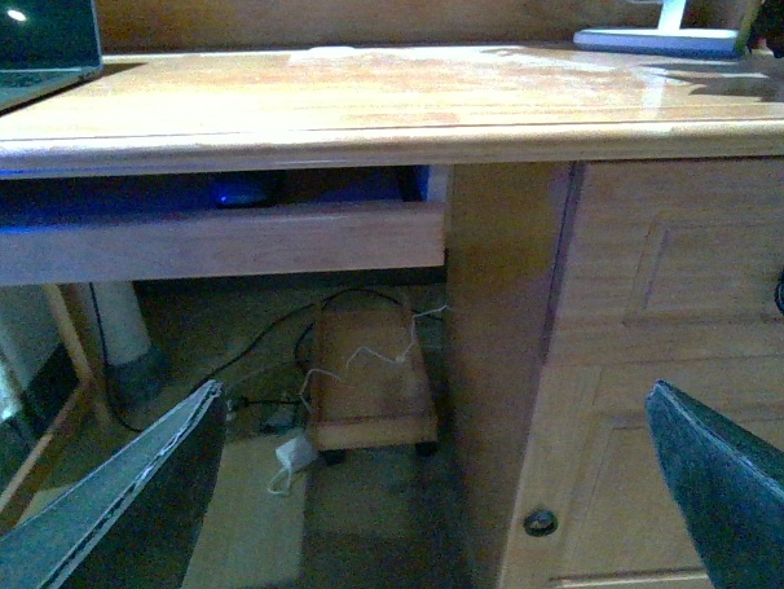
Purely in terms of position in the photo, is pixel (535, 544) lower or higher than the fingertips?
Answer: lower
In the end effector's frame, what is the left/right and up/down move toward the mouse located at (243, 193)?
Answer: left 11 centimeters; down 6 centimeters
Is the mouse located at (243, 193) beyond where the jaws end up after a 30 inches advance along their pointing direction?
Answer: no
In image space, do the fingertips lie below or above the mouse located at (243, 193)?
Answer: below
